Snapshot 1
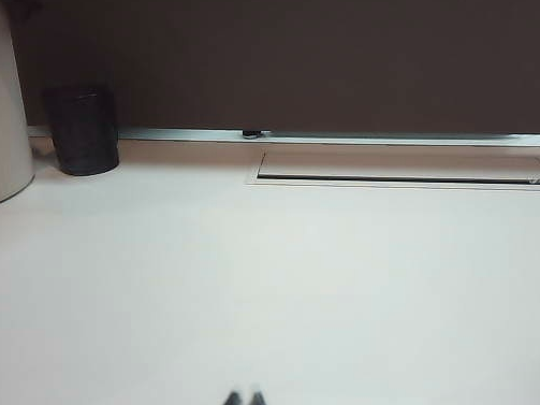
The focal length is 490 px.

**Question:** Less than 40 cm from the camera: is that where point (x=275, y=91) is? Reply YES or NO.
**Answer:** NO

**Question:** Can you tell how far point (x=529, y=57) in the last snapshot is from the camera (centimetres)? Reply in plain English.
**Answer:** From the look of it, point (x=529, y=57) in the last snapshot is 61.0 cm from the camera.

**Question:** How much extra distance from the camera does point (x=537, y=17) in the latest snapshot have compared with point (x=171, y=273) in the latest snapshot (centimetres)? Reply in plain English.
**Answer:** Compared with point (x=171, y=273) in the latest snapshot, point (x=537, y=17) in the latest snapshot is farther from the lens by 17.1 cm.

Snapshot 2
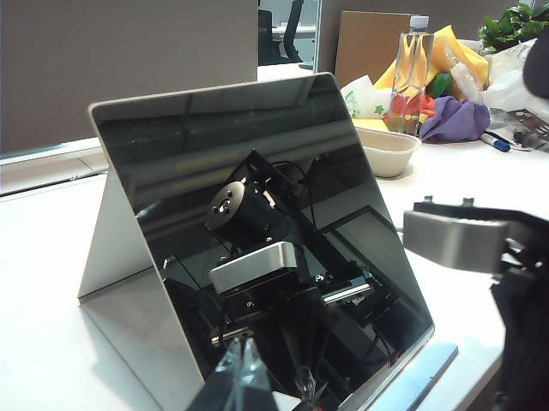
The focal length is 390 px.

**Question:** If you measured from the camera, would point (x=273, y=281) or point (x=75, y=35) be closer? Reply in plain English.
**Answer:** Checking point (x=273, y=281) against point (x=75, y=35), the one with less depth is point (x=273, y=281).

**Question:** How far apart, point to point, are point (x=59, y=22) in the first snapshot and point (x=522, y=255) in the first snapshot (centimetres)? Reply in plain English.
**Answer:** The distance of point (x=59, y=22) in the first snapshot from point (x=522, y=255) in the first snapshot is about 60.6 cm.

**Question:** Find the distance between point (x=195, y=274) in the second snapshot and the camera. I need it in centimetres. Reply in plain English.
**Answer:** Measured from the camera, point (x=195, y=274) in the second snapshot is 23.0 cm away.

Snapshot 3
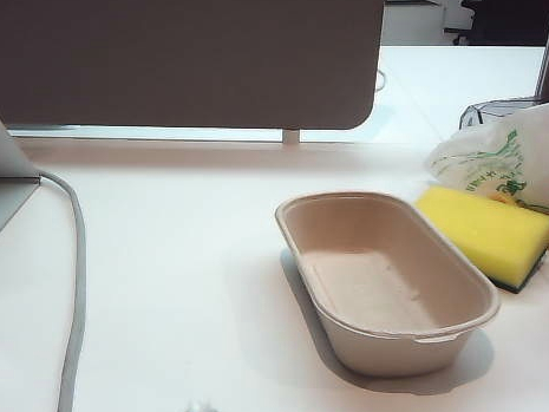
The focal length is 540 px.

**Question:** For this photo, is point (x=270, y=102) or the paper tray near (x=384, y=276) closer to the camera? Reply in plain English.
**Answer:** Between the paper tray near (x=384, y=276) and point (x=270, y=102), the nearer to the camera turns out to be the paper tray near (x=384, y=276).

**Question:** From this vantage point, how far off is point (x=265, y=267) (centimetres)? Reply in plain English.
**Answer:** The depth of point (x=265, y=267) is 43.2 cm.

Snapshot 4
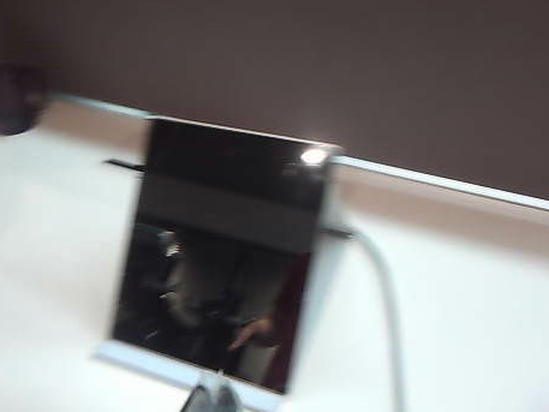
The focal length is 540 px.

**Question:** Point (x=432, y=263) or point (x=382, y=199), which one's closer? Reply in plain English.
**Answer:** When point (x=382, y=199) and point (x=432, y=263) are compared by distance to the camera, the closer is point (x=432, y=263).

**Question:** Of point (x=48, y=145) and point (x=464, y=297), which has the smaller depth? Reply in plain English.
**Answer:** When point (x=48, y=145) and point (x=464, y=297) are compared by distance to the camera, the closer is point (x=464, y=297).

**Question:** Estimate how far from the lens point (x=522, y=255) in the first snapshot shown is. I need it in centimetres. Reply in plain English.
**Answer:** Relative to the camera, point (x=522, y=255) in the first snapshot shown sits at a depth of 42.6 cm.

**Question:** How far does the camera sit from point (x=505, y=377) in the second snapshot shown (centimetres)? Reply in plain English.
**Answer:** Point (x=505, y=377) in the second snapshot shown is at a depth of 21.2 cm.

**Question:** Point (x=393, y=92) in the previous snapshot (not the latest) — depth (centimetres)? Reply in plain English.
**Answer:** The distance between the camera and point (x=393, y=92) in the previous snapshot (not the latest) comes out to 93.4 cm.

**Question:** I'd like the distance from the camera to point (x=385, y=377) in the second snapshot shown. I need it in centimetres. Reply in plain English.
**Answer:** Point (x=385, y=377) in the second snapshot shown sits 27.7 cm from the camera.

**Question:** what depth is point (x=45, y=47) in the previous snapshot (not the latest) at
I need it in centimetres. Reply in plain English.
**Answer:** From where the picture was taken, point (x=45, y=47) in the previous snapshot (not the latest) is about 63.9 cm away.

